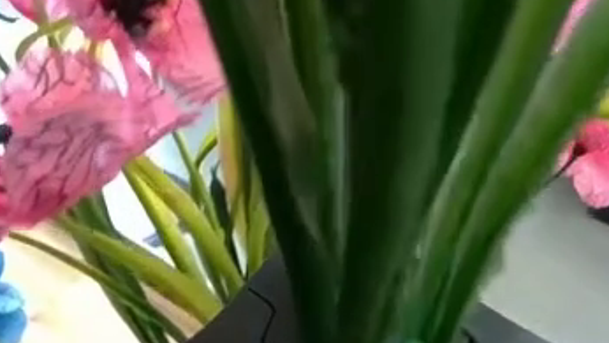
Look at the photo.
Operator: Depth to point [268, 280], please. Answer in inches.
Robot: approximately 3.1 in
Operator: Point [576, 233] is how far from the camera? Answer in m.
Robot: approximately 2.339 m
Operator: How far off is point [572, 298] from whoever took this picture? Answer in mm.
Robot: approximately 1966 mm
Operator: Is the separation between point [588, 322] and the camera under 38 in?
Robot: no
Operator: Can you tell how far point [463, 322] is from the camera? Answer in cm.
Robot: approximately 6.6 cm
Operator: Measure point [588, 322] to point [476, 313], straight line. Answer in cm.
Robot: approximately 206.0 cm
